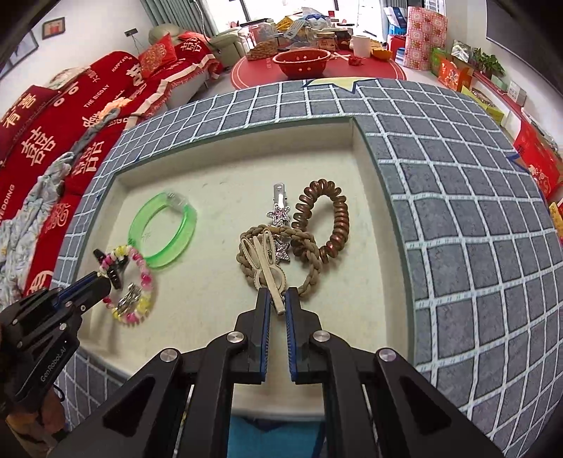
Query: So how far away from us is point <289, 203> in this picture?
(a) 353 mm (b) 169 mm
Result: b
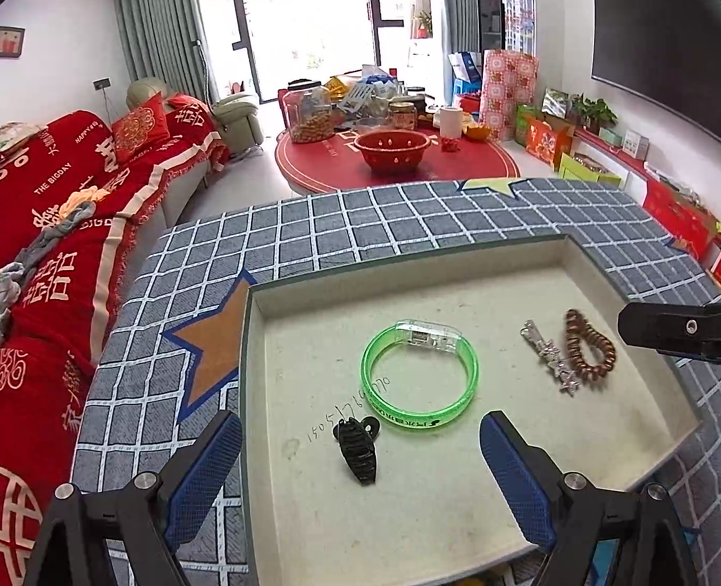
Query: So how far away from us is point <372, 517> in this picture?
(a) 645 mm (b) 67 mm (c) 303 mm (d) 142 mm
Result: d
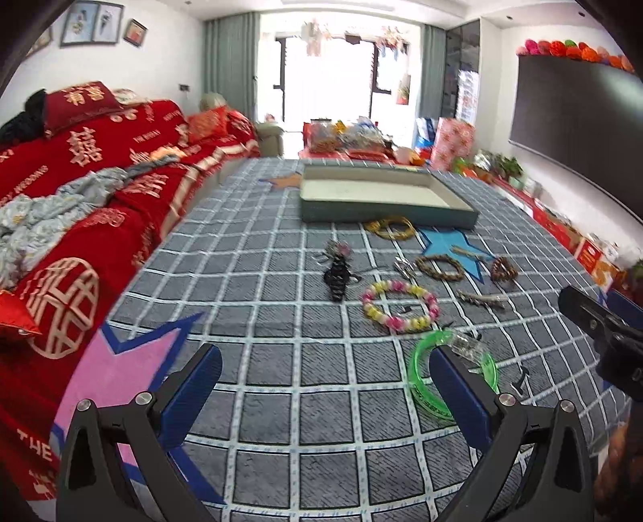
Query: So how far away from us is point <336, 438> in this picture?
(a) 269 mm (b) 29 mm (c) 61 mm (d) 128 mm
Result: d
